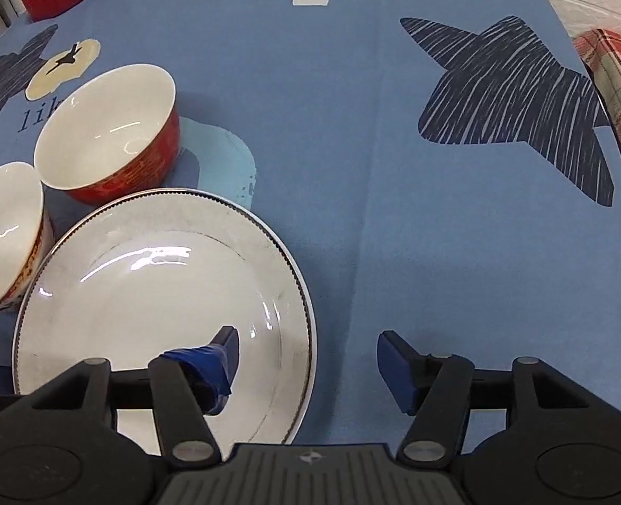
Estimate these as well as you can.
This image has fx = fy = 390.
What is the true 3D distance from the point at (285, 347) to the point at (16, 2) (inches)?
~34.5 inches
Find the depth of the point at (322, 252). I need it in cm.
I'd estimate 21.9 centimetres.
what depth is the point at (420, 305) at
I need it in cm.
Close to 20.0 centimetres.
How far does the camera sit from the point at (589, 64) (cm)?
Roughly 46.1 centimetres.
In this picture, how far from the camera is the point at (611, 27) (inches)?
Looks like 16.4 inches.
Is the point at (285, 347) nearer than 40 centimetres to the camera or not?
Yes.
